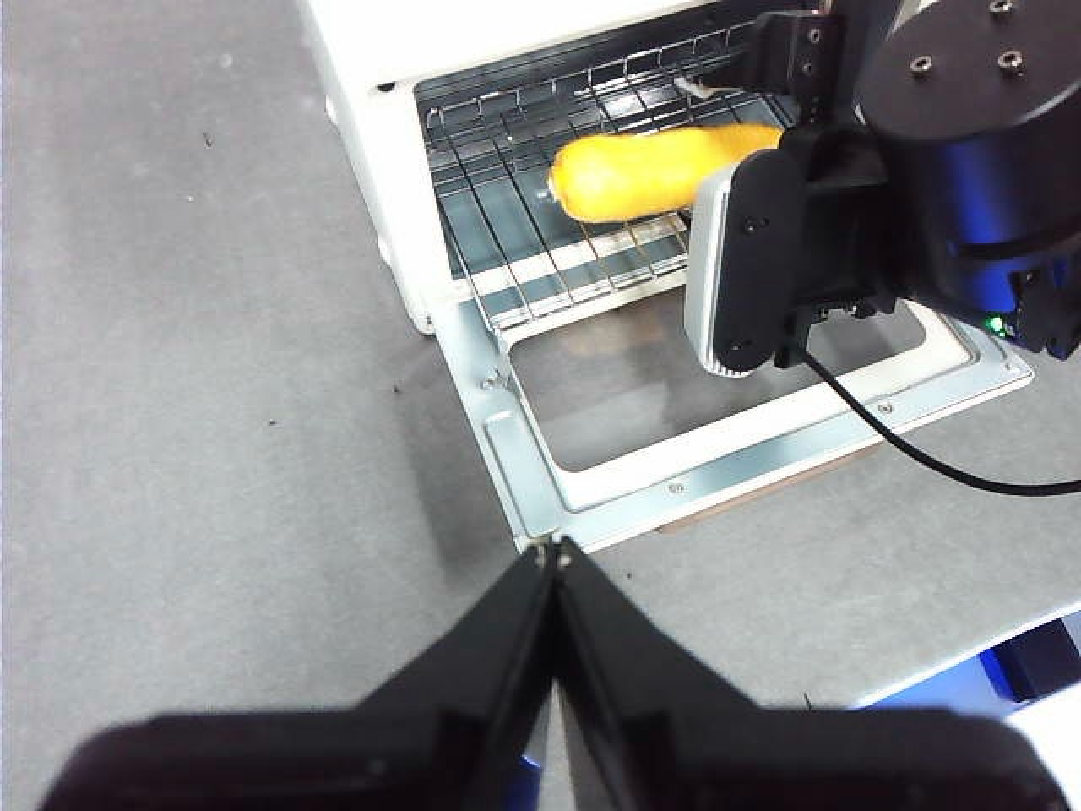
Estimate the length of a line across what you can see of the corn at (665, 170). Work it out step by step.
Physical size ~ 4.1 cm
Endpoints: (662, 130), (668, 211)
Size in the image = sqrt((668 - 662)**2 + (211 - 130)**2) = 81 px
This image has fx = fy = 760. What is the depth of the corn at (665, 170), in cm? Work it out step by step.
Depth = focal length * physical size / size in the image = 760 * 4.1 / 81 = 38.5 cm
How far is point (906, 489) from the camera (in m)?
0.424
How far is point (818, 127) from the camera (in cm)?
25.7
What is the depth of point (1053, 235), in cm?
20.4
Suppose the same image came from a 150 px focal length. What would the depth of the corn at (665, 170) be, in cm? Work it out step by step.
Depth = focal length * physical size / size in the image = 150 * 4.1 / 81 = 7.6 cm
